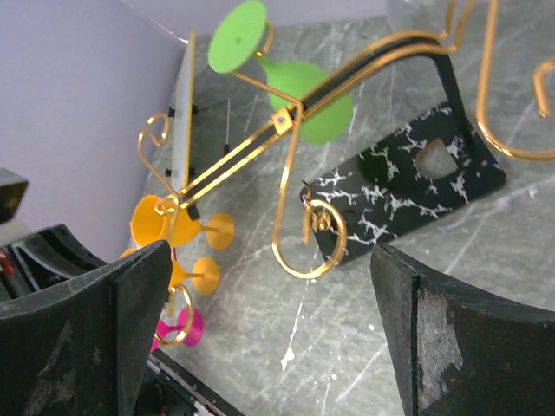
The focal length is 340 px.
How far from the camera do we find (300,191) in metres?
0.569

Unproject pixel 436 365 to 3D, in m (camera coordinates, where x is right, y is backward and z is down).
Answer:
(0.040, -0.089, 0.042)

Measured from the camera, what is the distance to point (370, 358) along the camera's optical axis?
0.472 meters

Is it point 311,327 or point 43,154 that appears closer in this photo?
point 311,327

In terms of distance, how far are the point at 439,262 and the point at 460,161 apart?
13.4 cm

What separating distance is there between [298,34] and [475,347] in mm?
681

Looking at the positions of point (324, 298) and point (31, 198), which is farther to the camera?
point (31, 198)

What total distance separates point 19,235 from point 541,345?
0.331 m

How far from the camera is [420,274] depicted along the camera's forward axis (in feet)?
0.334

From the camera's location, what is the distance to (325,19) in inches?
24.33

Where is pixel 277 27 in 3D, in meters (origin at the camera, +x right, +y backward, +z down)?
(-0.012, -0.684, -0.360)

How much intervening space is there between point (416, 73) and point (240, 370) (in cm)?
56.3

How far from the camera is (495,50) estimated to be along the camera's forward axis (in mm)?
455

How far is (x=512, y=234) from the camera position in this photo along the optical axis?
16.08 inches

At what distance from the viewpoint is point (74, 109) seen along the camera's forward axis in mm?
714

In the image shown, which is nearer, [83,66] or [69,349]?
[69,349]

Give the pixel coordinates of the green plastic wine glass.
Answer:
(327,125)

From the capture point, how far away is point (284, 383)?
1.764 feet
